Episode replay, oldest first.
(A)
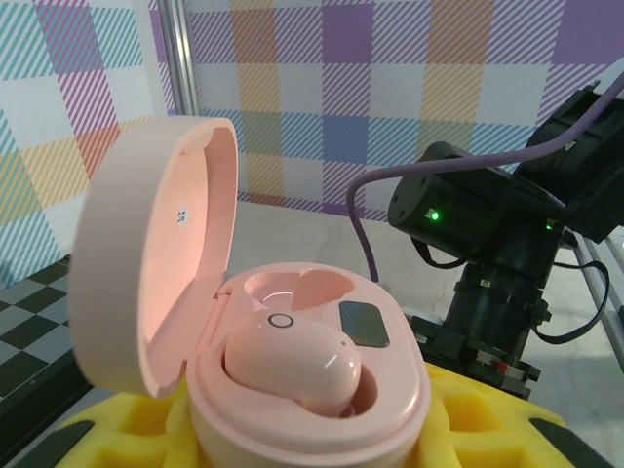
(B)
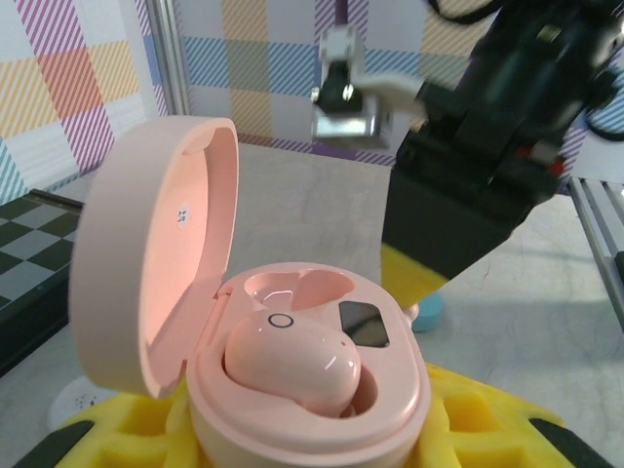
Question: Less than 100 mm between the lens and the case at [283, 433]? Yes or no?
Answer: yes

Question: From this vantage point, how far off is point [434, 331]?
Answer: 342 mm

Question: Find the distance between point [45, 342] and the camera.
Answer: 328 mm

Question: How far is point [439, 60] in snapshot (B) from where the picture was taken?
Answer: 591 mm

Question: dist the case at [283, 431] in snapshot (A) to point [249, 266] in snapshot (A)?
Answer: 511 mm

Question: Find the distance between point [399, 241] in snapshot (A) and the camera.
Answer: 605 mm

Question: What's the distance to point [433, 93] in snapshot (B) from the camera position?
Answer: 157 mm

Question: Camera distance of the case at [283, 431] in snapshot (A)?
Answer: 48 mm

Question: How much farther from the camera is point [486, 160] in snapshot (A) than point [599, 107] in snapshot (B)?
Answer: 62 mm

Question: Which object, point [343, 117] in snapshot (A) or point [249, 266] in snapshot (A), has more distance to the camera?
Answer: point [343, 117] in snapshot (A)

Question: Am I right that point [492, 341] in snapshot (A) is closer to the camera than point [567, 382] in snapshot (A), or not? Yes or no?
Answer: yes

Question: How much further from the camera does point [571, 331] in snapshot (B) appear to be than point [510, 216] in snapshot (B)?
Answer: 179 mm

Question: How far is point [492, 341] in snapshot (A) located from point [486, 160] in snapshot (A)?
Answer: 124 mm

